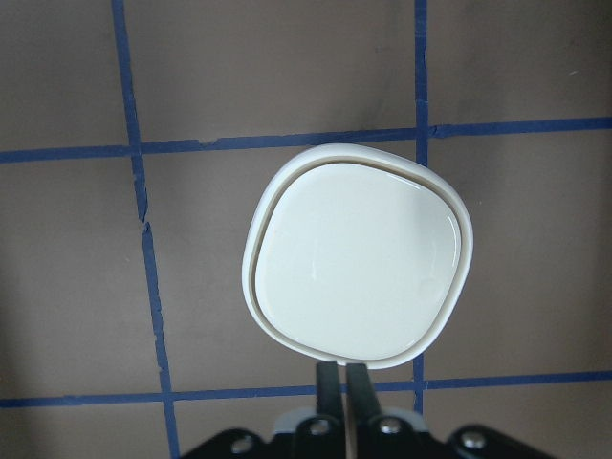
So how far away from us is the point at (321, 32) in this picture (m)? The depth is 0.355m.
In terms of depth, which comes first from the camera: the point at (337, 66) or the point at (432, 223)? Closer: the point at (432, 223)
Tell which is farther away: the point at (326, 40) or the point at (537, 316). The point at (537, 316) sits farther back.
Report the depth value at the point at (181, 210). Use m. Looks like 0.389m.
